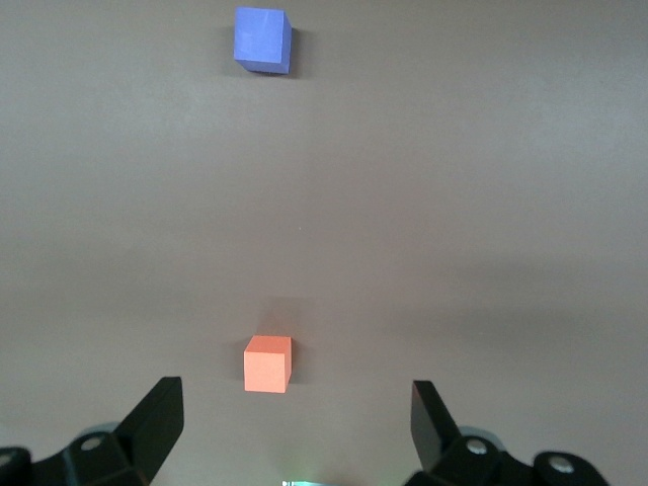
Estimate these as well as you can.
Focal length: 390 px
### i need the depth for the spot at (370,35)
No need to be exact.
53 centimeters

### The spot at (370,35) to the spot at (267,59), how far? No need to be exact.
15 centimeters

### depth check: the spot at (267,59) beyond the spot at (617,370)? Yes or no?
no

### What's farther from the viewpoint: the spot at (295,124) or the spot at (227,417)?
the spot at (227,417)

